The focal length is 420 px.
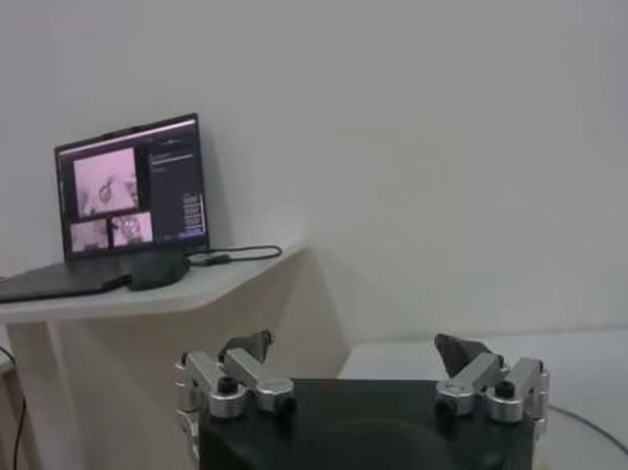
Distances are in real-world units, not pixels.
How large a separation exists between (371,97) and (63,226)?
0.678 m

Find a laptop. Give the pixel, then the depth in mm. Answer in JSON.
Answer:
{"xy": [133, 185], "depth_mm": 831}

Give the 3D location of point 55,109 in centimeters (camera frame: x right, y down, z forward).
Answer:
(-53.8, -26.3, 90.5)

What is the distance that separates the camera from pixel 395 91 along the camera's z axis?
0.683 meters

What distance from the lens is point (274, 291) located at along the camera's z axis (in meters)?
0.812

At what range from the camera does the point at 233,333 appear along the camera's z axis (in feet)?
2.810

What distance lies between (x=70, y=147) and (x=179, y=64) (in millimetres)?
291

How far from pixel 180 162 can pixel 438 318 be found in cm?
54.3

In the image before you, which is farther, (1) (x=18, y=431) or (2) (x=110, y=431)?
(1) (x=18, y=431)

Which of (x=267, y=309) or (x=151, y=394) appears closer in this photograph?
(x=267, y=309)

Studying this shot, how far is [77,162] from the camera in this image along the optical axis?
87.4 centimetres

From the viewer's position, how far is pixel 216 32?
2.507 feet

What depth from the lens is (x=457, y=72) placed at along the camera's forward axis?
64.9 centimetres

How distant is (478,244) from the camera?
0.677 metres

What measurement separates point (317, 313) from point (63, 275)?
42.8 centimetres

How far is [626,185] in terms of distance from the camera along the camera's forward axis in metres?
0.598

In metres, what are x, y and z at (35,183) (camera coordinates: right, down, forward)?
(-0.611, -0.114, 0.954)

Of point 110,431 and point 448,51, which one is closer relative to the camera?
point 448,51
